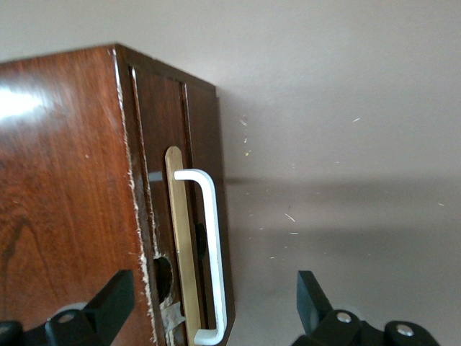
To be in line with the handle at (212, 238), the fingertips should slide 0.6 cm to the left.
Ignoring sideways offset, the handle at (212, 238) is ahead of the fingertips along the gripper's axis by 7.0 cm.
